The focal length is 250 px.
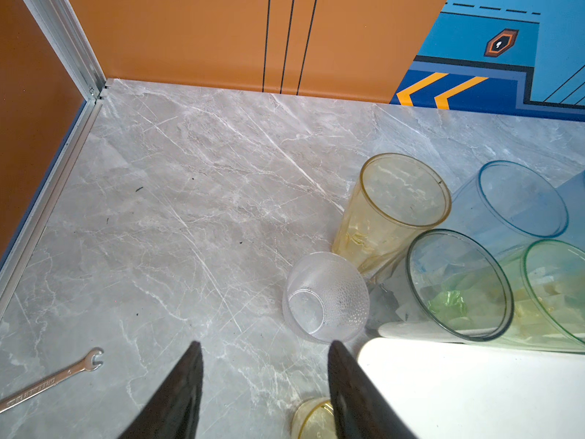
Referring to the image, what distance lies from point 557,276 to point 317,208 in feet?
0.831

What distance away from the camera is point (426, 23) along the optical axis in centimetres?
43.4

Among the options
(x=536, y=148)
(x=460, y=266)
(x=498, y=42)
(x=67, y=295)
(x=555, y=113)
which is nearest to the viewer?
(x=460, y=266)

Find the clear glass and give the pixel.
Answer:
(325, 298)

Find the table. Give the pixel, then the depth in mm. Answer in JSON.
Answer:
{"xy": [171, 228], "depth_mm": 329}

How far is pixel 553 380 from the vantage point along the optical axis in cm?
33.2

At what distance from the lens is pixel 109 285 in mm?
283

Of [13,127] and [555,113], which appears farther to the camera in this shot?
[555,113]

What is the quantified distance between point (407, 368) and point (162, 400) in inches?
12.46

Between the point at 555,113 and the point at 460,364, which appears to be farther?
the point at 555,113

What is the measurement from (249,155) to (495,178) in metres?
0.320

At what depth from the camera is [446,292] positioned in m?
0.270

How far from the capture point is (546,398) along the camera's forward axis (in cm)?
32.1

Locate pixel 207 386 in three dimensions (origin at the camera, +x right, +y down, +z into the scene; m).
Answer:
(-0.093, 0.169, 0.261)

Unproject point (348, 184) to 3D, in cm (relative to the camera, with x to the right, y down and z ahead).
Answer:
(8.8, -5.5, 41.7)

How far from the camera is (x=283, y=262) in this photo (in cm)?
33.8

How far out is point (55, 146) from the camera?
369 mm

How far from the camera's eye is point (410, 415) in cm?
28.5
